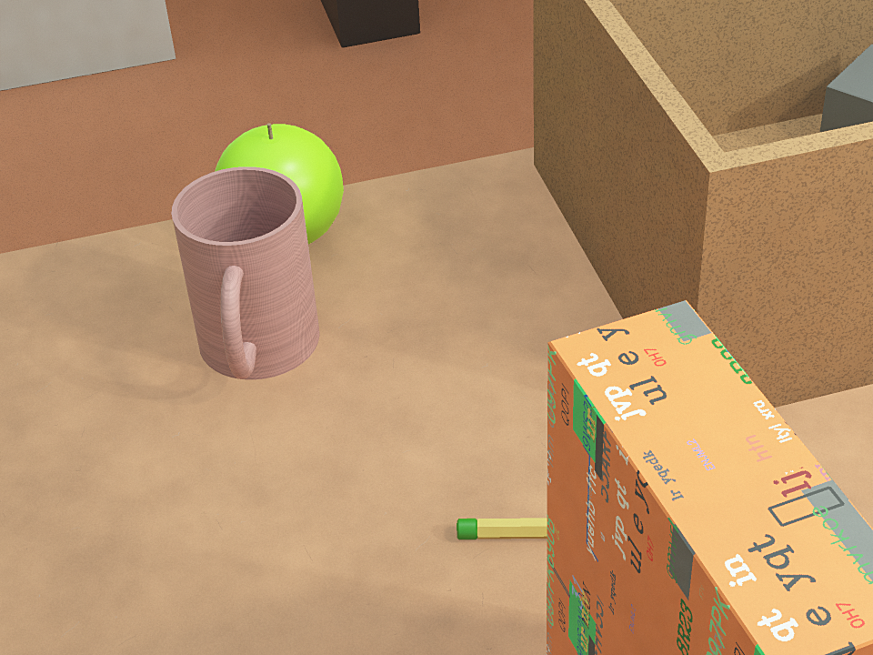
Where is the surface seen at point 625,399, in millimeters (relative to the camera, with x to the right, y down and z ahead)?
(67, 26, 526)

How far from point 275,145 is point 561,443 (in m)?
0.388

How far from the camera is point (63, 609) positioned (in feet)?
2.406

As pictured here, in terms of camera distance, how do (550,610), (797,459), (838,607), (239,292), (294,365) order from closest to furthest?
(838,607) < (797,459) < (550,610) < (239,292) < (294,365)

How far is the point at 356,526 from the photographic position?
0.765m

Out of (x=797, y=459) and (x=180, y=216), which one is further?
(x=180, y=216)

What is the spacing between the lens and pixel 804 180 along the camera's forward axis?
2.338ft

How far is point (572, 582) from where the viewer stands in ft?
1.997

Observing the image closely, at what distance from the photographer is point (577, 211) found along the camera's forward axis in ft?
3.011

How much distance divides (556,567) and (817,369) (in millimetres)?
250

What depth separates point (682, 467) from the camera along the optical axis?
50.1 centimetres

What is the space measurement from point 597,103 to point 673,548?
399 mm

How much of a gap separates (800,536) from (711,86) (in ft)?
1.815

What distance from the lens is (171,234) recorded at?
3.138ft

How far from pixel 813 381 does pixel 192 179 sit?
1.830 meters

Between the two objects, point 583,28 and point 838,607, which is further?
point 583,28

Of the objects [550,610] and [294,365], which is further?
[294,365]

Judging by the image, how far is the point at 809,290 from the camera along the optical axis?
763 millimetres

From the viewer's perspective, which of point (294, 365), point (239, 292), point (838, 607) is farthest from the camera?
point (294, 365)

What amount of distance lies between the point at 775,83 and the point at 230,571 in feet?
1.637

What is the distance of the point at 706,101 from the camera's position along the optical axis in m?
0.985

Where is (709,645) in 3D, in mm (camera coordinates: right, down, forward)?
(89, 103, 482)

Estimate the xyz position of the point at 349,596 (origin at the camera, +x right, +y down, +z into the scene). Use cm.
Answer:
(-4.3, 13.2, 73.1)
